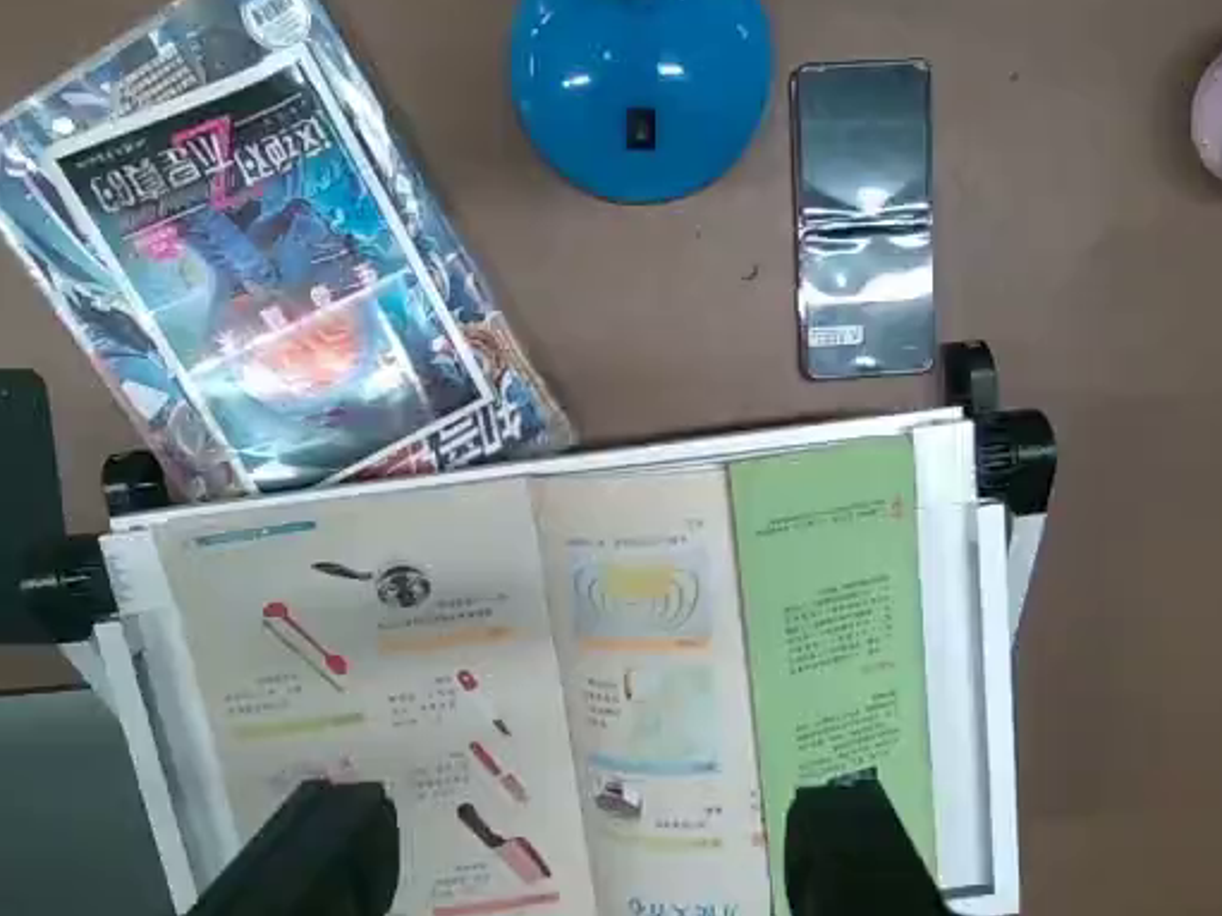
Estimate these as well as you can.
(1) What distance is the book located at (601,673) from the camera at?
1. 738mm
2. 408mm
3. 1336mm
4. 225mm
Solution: 2
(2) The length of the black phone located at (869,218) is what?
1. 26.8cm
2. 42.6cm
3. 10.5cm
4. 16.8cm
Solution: 4
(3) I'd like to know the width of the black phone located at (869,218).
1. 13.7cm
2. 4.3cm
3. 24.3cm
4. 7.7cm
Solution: 4
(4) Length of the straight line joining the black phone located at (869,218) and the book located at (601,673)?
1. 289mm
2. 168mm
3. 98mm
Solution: 1
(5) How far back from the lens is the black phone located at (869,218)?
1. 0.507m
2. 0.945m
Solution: 1
